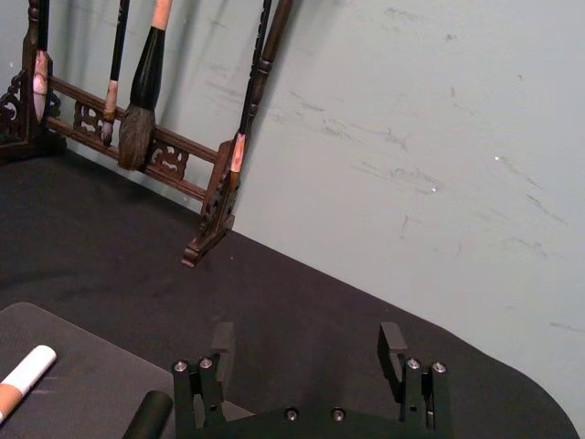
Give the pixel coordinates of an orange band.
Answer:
(8, 399)

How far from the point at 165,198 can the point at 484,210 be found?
368 mm

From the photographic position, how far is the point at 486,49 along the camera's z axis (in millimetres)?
311

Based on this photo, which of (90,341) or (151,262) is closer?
(90,341)

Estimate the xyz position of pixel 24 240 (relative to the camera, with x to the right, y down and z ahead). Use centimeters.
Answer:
(-23.7, 1.9, 31.7)

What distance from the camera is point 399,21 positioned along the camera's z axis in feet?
1.061

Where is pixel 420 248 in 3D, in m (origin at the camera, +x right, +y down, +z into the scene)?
(0.141, 0.031, 0.388)

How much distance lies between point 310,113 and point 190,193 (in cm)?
15.3

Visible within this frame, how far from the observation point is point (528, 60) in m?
0.305

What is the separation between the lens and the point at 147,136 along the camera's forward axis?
0.356 metres

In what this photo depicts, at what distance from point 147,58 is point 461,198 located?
328 mm

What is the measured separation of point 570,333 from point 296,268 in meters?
0.294

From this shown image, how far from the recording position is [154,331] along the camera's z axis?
282mm

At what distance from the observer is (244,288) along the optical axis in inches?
14.30

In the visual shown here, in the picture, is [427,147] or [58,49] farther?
[58,49]

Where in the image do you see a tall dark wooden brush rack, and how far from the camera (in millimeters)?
(218, 197), 359 millimeters

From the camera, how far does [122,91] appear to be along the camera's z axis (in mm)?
432

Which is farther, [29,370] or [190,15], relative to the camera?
[190,15]

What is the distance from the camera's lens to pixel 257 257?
16.39 inches
